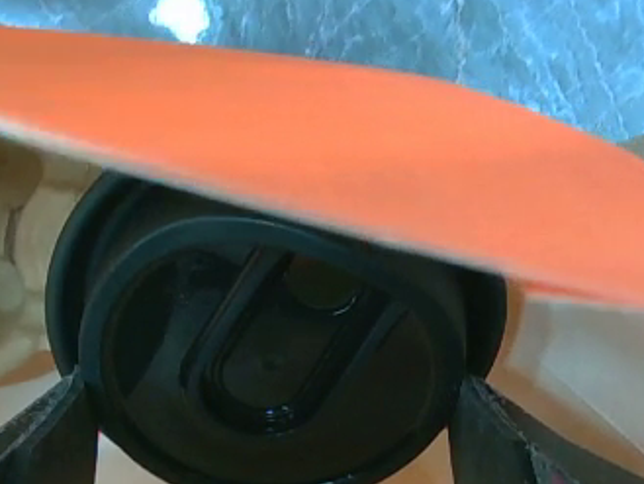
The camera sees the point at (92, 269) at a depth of 6 inches.
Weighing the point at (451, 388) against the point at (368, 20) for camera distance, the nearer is the point at (451, 388).
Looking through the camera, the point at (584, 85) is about 12 inches away.
